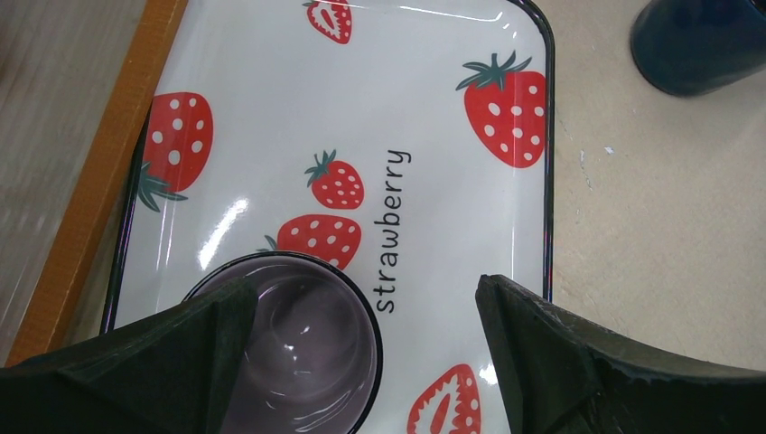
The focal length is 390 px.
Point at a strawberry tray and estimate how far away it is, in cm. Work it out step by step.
Location: (347, 142)
Opposite edges: (124, 214), (551, 217)
Size in pixels = sqrt((551 - 124)^2 + (217 - 214)^2) = 427 px
Actual size ≈ 27.0 cm
Distance from the camera = focal length * actual size / size in pixels = 390 * 27.0 / 427 = 24.7 cm
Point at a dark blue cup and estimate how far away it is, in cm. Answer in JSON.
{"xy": [697, 38], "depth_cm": 24.1}
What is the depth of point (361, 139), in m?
0.26
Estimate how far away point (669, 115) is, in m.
0.29
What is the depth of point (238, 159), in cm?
25.4
